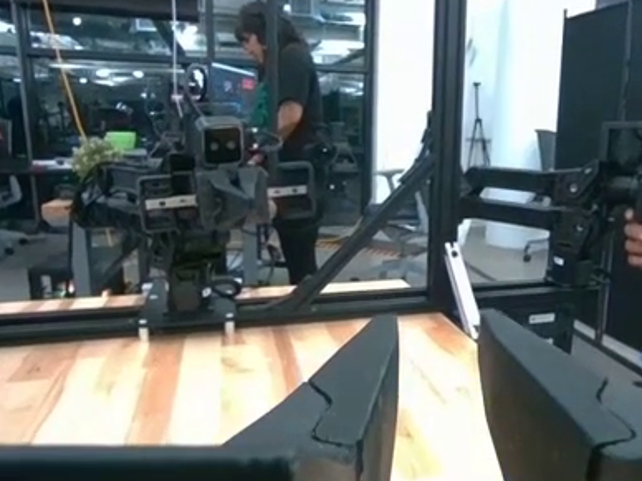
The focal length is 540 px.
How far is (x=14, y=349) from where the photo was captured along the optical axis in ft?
2.386

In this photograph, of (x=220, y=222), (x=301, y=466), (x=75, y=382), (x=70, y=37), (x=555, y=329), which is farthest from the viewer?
(x=70, y=37)

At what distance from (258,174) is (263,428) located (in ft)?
1.778

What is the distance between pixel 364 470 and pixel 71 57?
4033mm

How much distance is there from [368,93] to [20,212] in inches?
94.12

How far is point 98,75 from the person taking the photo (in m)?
3.620

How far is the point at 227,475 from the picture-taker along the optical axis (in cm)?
3.6

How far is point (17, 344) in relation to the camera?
744mm

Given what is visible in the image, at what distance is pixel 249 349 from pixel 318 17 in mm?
3452

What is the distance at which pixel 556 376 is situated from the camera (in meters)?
0.073

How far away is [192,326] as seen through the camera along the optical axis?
2.515ft

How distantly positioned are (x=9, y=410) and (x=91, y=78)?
3.459 metres

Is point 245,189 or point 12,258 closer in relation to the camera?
point 245,189

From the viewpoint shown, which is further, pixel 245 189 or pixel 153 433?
pixel 245 189

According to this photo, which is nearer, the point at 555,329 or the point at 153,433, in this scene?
the point at 153,433

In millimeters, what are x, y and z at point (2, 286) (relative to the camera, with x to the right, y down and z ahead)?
(-1649, 244, 3034)

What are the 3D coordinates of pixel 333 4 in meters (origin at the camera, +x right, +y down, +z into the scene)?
(0.095, -1.624, 3.713)

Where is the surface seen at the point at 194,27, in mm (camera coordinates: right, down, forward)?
(-784, -1350, 3535)

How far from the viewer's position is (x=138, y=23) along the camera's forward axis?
3576mm

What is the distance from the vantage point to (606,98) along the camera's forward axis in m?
2.321

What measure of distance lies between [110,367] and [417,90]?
3.468m

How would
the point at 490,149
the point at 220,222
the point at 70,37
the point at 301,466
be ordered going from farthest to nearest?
the point at 490,149, the point at 70,37, the point at 220,222, the point at 301,466

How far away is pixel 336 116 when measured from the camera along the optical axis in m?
3.827
